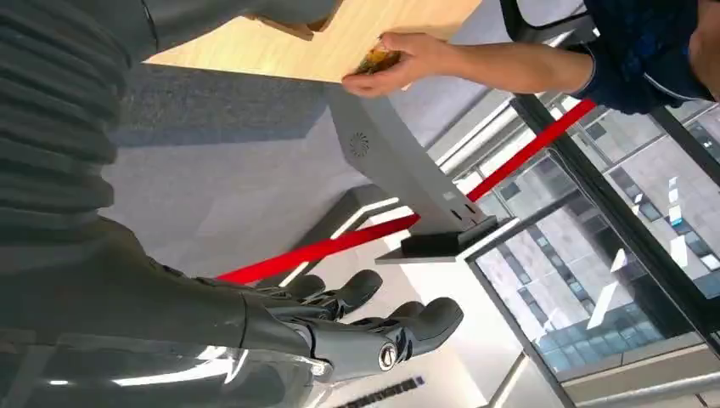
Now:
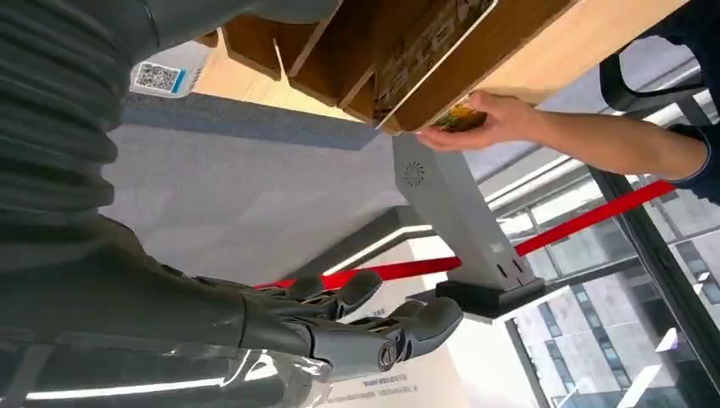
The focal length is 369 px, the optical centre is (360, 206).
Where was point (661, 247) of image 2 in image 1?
[596, 176]
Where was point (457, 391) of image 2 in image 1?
[445, 348]
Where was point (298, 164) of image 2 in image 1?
[246, 162]
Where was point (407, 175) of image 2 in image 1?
[352, 147]
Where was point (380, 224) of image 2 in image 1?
[341, 209]
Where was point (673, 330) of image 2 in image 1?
[622, 250]
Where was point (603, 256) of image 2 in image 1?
[551, 198]
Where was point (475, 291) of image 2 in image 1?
[437, 239]
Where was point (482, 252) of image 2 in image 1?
[435, 201]
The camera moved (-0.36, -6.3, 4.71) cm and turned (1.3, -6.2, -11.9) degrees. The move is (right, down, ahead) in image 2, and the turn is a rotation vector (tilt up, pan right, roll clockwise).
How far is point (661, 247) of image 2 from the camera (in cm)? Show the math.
Match in image 1: (596, 176)
Lens distortion: small
With the camera's turn undone = (596, 176) rotated by (-1.3, 6.2, 11.9) degrees = (657, 240)
Disparity in y = 240 - 247 = -7 px, too small to triangulate
Estimated depth ~ 267.2 cm
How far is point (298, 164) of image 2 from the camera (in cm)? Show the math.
Match in image 1: (246, 162)
Lens distortion: small
With the camera's turn undone = (246, 162) rotated by (-1.3, 6.2, 11.9) degrees = (299, 154)
Disparity in y = 154 - 164 = -10 px
Pixels from centre = 154 - 206 = -52 px
Depth = (focal length * move down - pixels from centre * move ahead) / disparity = (369 * (-6.3) - (-52) * 4.71) / (-10) = (-2324.7 - (-244.92)) / (-10) = -2079.78 / (-10) = 208.0 cm
